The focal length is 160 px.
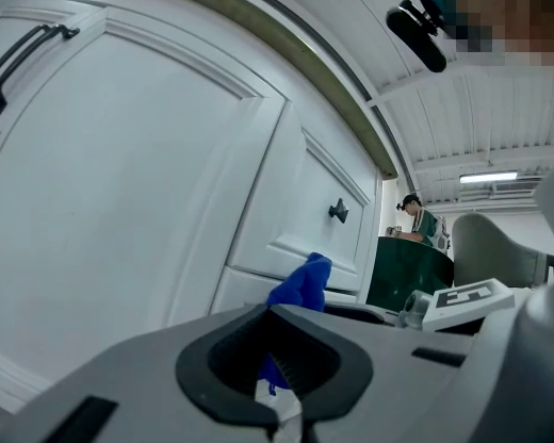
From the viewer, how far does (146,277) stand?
0.098m

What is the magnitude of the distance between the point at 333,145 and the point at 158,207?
262mm

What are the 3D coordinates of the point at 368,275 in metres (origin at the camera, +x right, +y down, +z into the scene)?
(0.206, 0.118, 0.326)

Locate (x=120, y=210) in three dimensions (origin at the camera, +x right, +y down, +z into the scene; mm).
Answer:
(-116, -10, 91)

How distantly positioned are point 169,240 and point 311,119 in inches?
9.48

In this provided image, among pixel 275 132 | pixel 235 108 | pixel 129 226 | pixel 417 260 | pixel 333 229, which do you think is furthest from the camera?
pixel 417 260

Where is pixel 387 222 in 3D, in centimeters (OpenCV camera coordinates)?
(183.5, -0.8, 241.4)

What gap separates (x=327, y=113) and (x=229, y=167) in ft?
0.734

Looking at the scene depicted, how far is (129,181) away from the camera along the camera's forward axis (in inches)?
3.73

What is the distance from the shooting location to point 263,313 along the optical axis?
9.4 centimetres

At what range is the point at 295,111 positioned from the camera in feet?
0.646

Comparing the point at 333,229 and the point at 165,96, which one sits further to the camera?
the point at 333,229

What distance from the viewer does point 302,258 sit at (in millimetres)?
194

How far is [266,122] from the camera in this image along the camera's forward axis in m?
0.169

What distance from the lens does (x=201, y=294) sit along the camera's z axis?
120 millimetres

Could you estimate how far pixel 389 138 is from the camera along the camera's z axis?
89.89 inches

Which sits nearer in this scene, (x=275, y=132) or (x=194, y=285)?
(x=194, y=285)

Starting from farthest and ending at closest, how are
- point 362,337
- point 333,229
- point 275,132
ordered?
point 333,229 → point 275,132 → point 362,337

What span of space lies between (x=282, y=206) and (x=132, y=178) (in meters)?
0.144

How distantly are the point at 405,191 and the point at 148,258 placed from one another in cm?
419.2

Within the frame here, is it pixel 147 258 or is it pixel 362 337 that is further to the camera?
pixel 147 258

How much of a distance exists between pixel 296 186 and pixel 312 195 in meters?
0.033

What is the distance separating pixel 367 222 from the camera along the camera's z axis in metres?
0.322
